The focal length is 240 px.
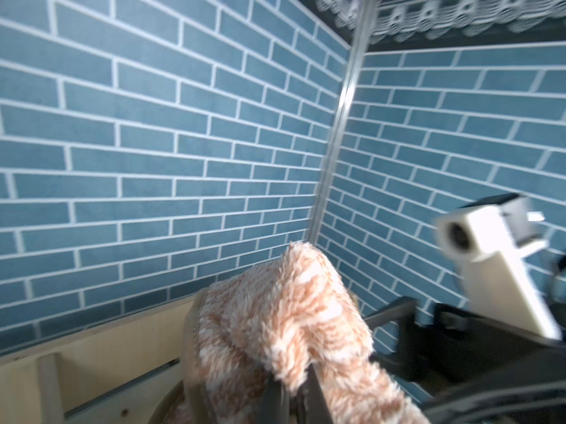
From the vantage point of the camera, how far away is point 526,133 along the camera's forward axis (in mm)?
455

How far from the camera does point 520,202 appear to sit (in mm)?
128

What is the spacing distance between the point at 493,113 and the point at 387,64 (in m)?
0.289

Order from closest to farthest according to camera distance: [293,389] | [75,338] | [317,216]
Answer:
[293,389]
[75,338]
[317,216]

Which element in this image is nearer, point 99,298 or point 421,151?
point 99,298

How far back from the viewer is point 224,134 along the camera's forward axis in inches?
20.74

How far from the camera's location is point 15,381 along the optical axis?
0.723 ft

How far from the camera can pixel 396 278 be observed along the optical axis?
672 mm

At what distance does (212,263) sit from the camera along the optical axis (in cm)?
63.4

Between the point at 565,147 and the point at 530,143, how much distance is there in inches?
1.92

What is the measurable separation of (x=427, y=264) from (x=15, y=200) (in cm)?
82.0

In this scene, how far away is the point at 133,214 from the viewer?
0.465 m

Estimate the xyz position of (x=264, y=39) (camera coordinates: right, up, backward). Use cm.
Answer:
(-3.7, 33.8, -51.2)

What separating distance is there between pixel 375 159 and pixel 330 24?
345 millimetres

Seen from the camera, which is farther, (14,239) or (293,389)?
(14,239)

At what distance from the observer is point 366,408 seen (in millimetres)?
79

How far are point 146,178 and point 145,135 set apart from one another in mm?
73

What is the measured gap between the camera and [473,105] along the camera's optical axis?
51.3 centimetres

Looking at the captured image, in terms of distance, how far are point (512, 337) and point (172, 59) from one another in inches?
20.98

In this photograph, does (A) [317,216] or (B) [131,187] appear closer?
(B) [131,187]

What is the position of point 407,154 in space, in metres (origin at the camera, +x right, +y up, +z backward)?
(0.335, 0.143, -0.624)

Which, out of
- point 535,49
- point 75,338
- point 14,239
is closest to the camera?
point 75,338

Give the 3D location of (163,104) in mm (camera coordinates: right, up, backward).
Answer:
(-208, 175, -435)
